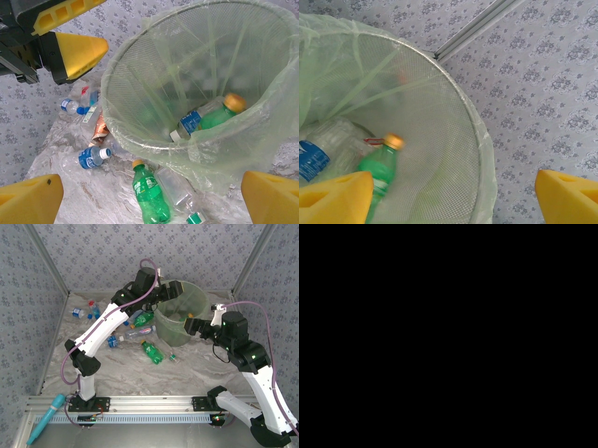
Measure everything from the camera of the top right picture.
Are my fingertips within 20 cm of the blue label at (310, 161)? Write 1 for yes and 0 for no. 0
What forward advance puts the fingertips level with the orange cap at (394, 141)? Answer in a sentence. The fingertips would draw even with the orange cap at (394, 141) after a forward move of 25.6 cm.
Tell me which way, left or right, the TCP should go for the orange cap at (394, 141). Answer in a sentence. To center on the orange cap at (394, 141), the arm must translate left.
